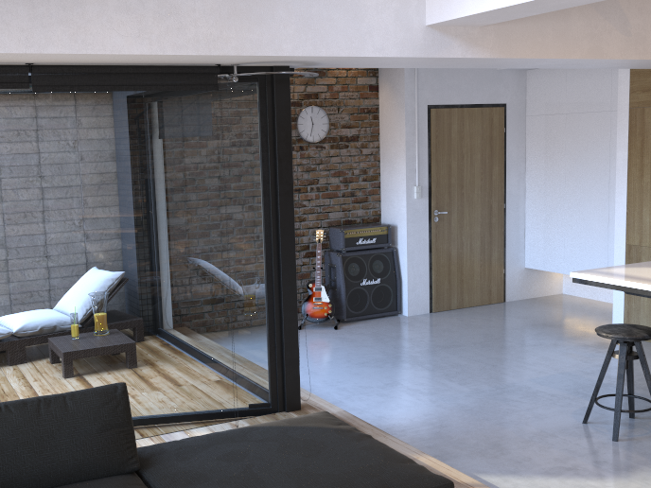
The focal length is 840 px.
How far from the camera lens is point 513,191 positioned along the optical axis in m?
9.17

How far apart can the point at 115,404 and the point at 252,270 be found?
1807mm

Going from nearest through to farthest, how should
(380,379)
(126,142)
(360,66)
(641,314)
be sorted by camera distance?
1. (126,142)
2. (360,66)
3. (380,379)
4. (641,314)

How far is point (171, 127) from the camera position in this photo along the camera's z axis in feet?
15.6

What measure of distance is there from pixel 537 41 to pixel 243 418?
2848 millimetres

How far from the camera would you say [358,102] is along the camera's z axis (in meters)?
8.66

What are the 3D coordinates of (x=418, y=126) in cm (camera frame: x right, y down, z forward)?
(93, -117, 849)

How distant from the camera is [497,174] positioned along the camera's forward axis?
9.03 metres

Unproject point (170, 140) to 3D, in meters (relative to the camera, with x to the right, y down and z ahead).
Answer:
(-0.88, -0.59, 4.76)

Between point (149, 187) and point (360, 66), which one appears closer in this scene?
point (149, 187)

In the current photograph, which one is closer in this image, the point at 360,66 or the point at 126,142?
the point at 126,142

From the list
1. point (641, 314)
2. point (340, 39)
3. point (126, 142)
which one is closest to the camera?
point (340, 39)

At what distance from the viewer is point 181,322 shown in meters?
4.89

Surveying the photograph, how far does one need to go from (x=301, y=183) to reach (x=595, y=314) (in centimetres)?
321

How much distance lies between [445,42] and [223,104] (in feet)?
4.22

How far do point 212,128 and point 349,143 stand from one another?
3.97 metres

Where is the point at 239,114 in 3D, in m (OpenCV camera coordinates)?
(-0.49, -0.74, 4.83)

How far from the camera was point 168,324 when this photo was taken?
4879 millimetres

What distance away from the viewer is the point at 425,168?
28.2 ft

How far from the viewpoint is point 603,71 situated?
821 centimetres

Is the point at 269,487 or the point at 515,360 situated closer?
the point at 269,487

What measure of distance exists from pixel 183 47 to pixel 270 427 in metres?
1.83

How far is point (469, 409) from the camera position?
18.6ft
